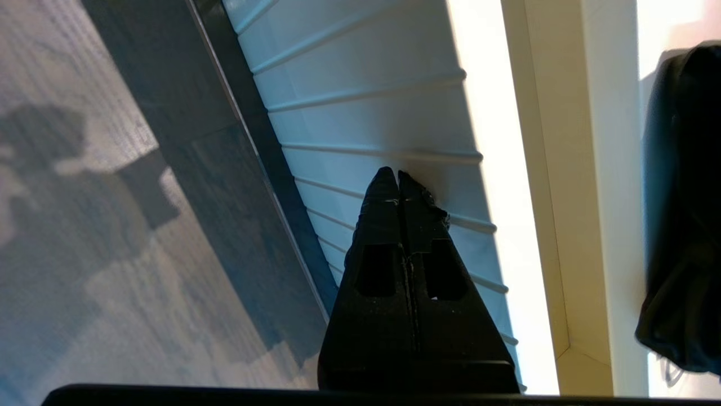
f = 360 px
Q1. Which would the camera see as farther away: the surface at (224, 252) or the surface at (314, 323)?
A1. The surface at (314, 323) lies farther out.

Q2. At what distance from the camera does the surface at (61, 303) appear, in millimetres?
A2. Maybe 391 mm.

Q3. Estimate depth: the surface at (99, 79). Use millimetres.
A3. Somewhere near 378 mm.

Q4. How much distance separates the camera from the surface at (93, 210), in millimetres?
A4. Around 392 mm.

